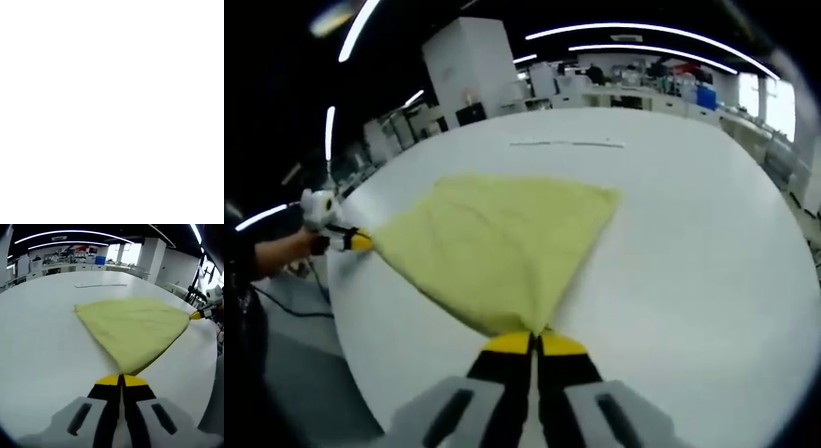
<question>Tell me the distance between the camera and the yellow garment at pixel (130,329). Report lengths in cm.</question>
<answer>The depth is 20.5 cm.</answer>
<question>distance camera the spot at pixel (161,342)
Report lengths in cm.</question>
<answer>About 18.5 cm.</answer>
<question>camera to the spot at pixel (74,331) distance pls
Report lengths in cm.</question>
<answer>18.8 cm, roughly.</answer>
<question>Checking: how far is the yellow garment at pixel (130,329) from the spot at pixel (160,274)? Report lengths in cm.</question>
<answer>Straight line: 516.1 cm.</answer>
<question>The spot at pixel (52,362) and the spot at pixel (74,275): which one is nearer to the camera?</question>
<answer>That's the spot at pixel (52,362).</answer>
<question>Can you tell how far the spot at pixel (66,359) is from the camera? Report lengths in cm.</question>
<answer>Looks like 13.8 cm.</answer>
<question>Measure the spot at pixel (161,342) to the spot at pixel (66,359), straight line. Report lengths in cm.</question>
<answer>Around 17.9 cm, point to point.</answer>
